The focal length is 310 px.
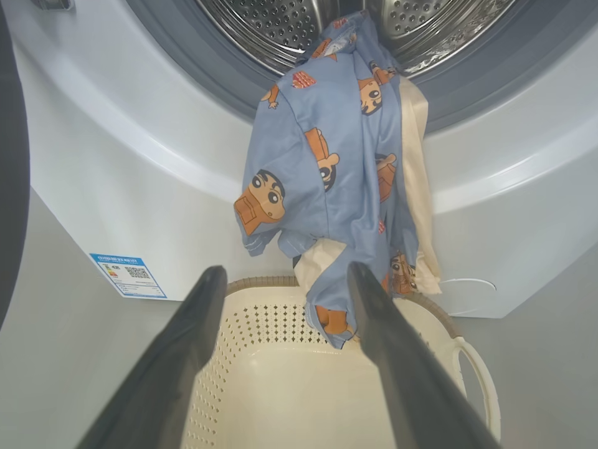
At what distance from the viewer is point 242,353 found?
1.427ft

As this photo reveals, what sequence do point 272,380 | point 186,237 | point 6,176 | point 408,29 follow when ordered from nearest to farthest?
point 6,176 < point 186,237 < point 272,380 < point 408,29

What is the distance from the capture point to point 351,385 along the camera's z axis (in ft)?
1.373

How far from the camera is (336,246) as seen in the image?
9.64 inches

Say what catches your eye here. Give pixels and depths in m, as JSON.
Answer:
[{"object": "drum", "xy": [271, 31], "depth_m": 0.533}]

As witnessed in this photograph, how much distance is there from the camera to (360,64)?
260 millimetres

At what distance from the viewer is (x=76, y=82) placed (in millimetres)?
218

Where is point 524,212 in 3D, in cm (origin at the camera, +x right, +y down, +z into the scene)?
(21.0, -1.1, 28.6)

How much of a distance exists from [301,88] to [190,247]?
0.217 m

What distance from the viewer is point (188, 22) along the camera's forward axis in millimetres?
227

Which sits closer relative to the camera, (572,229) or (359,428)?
(572,229)

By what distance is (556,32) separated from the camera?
0.614 ft

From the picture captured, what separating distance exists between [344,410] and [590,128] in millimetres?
393

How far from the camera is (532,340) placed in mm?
464

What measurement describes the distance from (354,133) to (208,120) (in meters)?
0.119

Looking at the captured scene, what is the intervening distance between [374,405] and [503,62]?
1.322 feet

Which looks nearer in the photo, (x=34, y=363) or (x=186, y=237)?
(x=186, y=237)

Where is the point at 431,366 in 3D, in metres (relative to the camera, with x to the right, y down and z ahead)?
(0.026, 0.028, 0.062)
